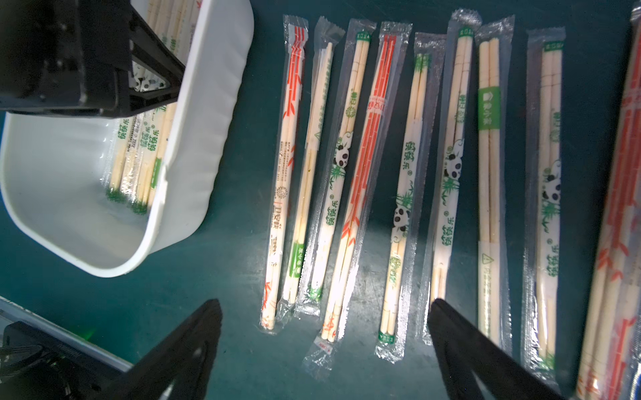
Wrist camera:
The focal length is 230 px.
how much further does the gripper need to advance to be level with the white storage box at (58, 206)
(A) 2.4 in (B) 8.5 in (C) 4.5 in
(C)
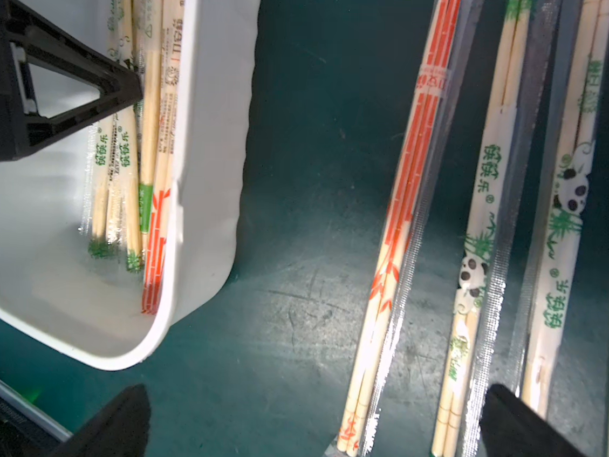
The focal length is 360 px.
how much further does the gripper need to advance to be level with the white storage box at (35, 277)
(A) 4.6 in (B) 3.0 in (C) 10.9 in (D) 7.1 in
(A)
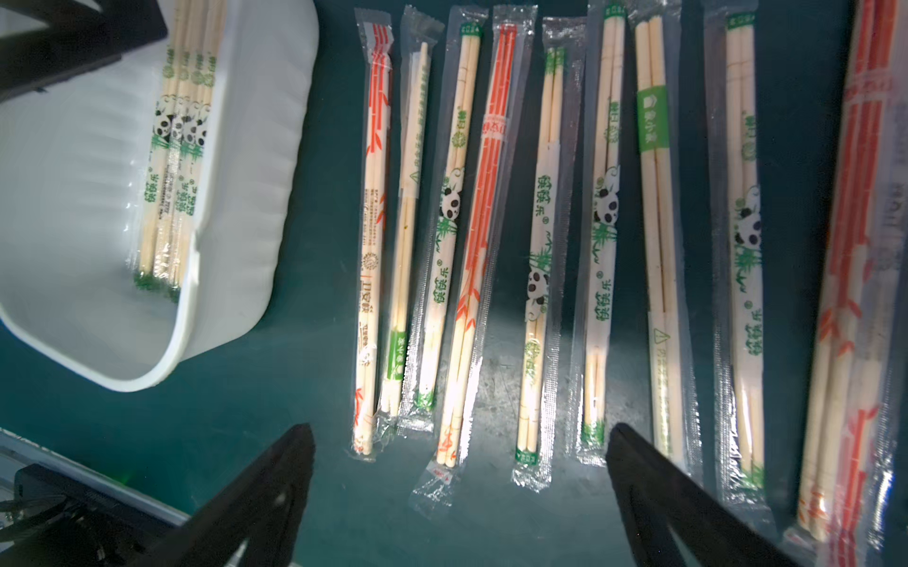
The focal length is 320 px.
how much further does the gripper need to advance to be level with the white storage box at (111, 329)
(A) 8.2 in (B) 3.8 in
(B)
